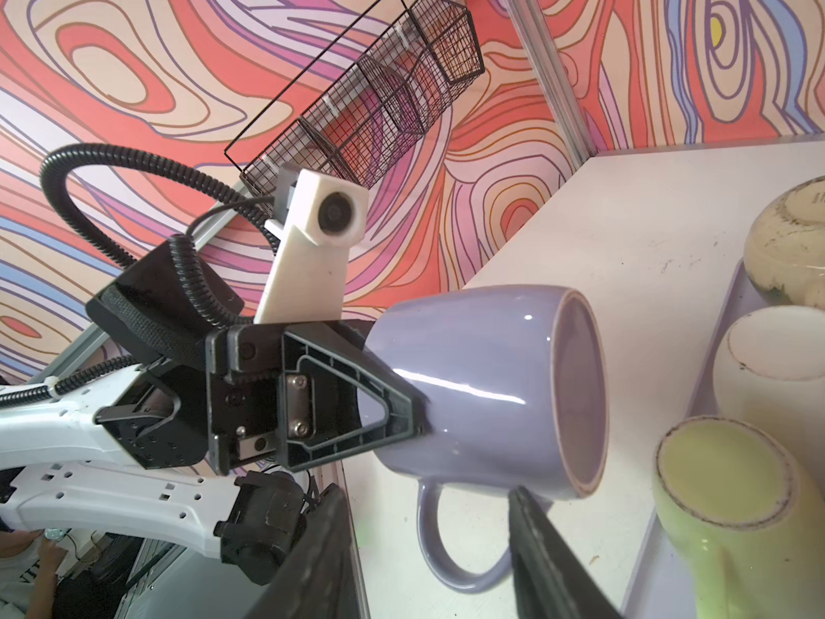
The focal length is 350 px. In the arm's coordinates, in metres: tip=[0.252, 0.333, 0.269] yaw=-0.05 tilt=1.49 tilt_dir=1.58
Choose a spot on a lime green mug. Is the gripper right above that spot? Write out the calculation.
Lime green mug: pixel (743, 512)
Going straight down, the gripper lands: below the image
Error right in the image ≈ 0.085 m
Error up in the image ≈ 0.036 m
Image right, in the arm's axes = (cos(yaw), sin(yaw)) = (cos(-0.05), sin(-0.05)) = (0.999, -0.050)
Image up, in the arm's axes = (-sin(yaw), cos(yaw)) = (0.050, 0.999)
Move = error right × image right + error up × image up = 0.085 × (0.999, -0.050) + 0.036 × (0.050, 0.999) = (0.087, 0.032) m
New position = tip + move = (0.252, 0.333) + (0.087, 0.032) = (0.339, 0.365) m
Length of the move = √(0.087² + 0.032²) = 0.093 m
Lined up (within 0.02 m)? 0.093 ≥ 0.02, so no
